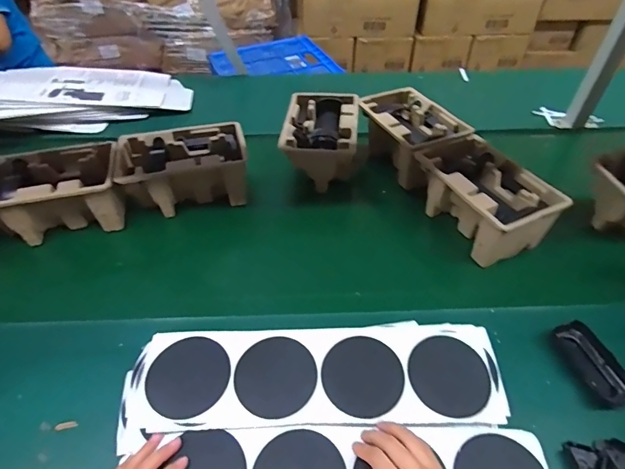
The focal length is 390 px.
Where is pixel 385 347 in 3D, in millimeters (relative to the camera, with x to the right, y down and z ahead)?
(90, 138, 478)

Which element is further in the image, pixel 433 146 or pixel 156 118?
pixel 156 118

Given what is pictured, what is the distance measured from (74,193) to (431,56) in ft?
5.622

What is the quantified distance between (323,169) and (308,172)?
0.029 m

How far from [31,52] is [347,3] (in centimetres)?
125.5

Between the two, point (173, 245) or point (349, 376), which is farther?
point (173, 245)

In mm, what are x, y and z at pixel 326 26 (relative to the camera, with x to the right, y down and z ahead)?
(62, -929, 1750)

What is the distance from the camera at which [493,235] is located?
1.954ft

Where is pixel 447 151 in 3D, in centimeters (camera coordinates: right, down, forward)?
(24.4, -15.0, 70.6)

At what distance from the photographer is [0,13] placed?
3.996ft

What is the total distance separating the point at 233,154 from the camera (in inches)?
29.05

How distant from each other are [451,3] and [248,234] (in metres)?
1.507

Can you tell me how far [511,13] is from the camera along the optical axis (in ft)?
5.631

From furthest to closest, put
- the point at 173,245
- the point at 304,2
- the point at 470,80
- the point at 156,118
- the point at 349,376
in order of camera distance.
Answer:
the point at 304,2, the point at 470,80, the point at 156,118, the point at 173,245, the point at 349,376

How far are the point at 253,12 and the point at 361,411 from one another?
1.837 m

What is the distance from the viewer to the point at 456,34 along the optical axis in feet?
5.807

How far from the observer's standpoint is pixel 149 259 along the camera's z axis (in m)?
0.762

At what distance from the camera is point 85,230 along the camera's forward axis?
72.0 cm

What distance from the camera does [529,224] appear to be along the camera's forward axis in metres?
0.600

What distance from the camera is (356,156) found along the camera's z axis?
90.0cm

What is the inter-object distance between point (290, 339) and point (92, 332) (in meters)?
0.294

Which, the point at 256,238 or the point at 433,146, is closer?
the point at 433,146

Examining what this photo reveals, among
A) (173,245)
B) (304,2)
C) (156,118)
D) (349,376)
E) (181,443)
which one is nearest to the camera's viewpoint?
(181,443)
